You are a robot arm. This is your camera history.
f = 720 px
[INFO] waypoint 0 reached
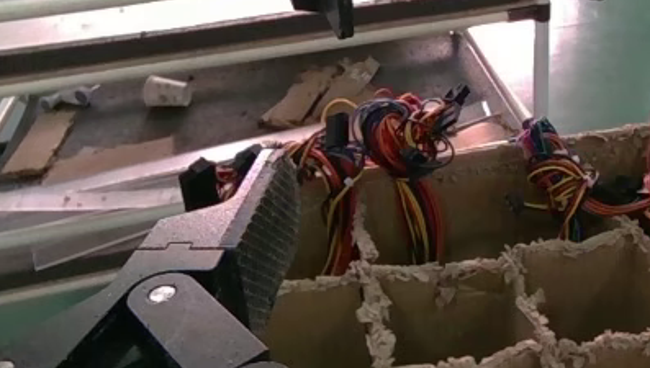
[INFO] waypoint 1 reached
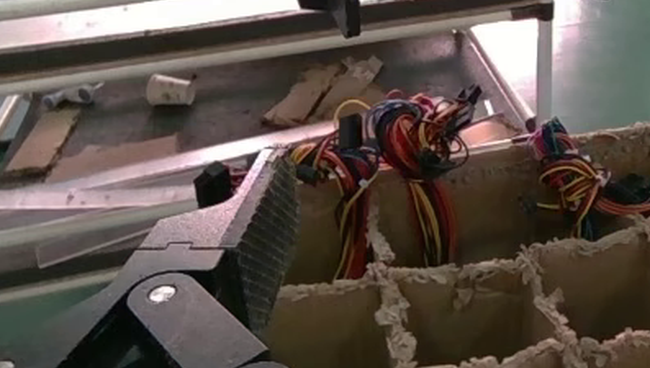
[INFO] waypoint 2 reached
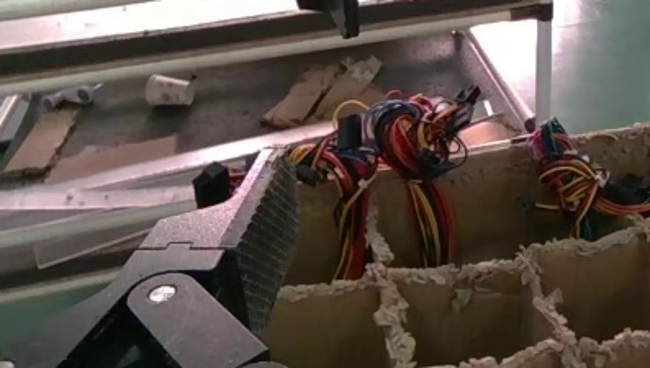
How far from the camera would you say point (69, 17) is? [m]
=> ~1.18 metres.
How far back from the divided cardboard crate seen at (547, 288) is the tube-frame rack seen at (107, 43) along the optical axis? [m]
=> ~0.64 metres.
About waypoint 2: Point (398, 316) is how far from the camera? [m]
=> ~0.41 metres.
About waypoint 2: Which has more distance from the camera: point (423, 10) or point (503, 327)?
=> Point (423, 10).
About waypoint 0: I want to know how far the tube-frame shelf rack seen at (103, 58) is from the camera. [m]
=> ~1.11 metres.
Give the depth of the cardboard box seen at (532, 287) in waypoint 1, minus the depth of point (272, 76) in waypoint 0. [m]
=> -1.36 metres.
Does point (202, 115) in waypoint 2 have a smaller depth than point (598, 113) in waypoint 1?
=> Yes.
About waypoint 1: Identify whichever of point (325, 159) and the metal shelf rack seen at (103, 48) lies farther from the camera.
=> The metal shelf rack seen at (103, 48).
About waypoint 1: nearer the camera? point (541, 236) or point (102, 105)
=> Point (541, 236).
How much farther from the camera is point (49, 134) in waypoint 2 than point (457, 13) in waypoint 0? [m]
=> 0.57 metres.
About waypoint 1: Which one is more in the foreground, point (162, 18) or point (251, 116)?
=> Point (162, 18).
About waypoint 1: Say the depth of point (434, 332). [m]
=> ~0.46 metres.
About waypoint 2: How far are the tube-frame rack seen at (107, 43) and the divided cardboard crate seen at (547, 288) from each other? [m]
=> ~0.83 metres.
